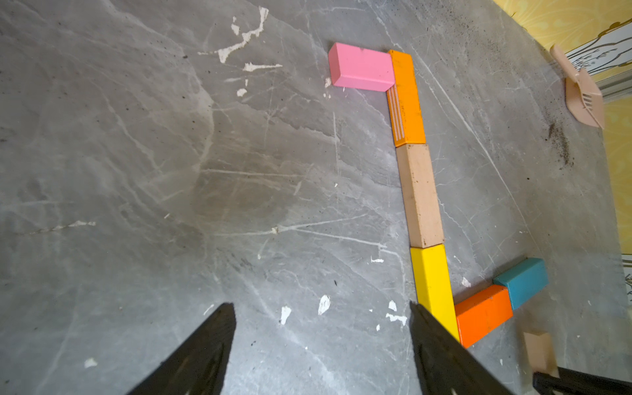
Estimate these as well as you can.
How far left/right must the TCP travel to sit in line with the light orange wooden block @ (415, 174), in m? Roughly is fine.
0.09 meters right.

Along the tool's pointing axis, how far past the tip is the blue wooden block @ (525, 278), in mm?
~122 millimeters.

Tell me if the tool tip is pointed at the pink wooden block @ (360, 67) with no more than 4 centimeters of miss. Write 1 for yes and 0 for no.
0

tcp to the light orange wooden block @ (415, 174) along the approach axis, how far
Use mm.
~124 millimeters.

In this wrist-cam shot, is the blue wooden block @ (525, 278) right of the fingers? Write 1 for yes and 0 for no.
1

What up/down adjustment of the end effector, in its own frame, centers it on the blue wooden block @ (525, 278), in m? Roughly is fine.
0.11 meters down.

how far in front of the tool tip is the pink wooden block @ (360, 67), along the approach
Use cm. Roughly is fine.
~15 centimeters.

